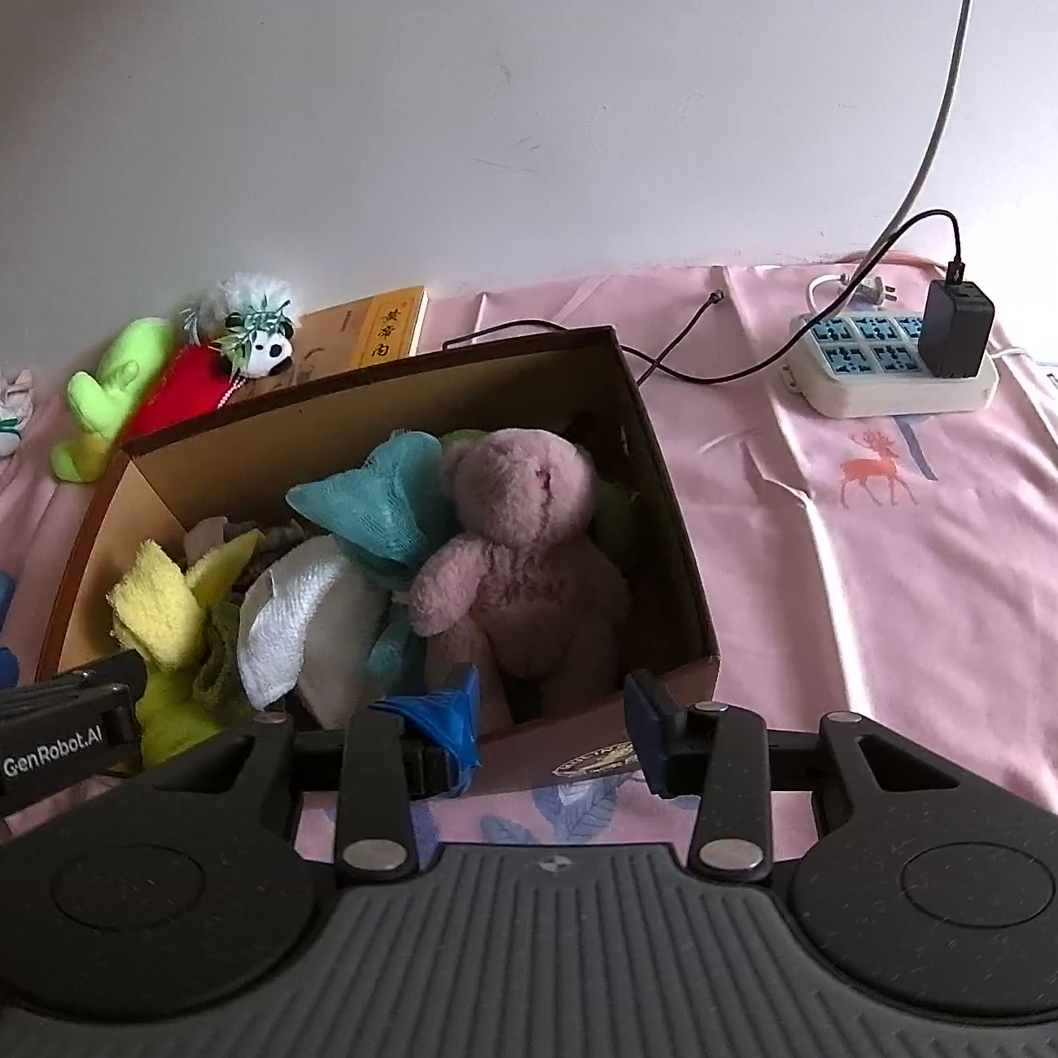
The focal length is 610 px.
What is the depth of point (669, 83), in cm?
40.7
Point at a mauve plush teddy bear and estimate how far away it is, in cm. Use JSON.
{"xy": [523, 596], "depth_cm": 25.2}
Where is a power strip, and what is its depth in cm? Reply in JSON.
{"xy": [858, 365], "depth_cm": 38.9}
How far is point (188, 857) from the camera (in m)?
0.049
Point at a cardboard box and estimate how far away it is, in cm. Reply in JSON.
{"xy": [233, 465], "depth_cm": 34.8}
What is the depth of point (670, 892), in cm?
5.1
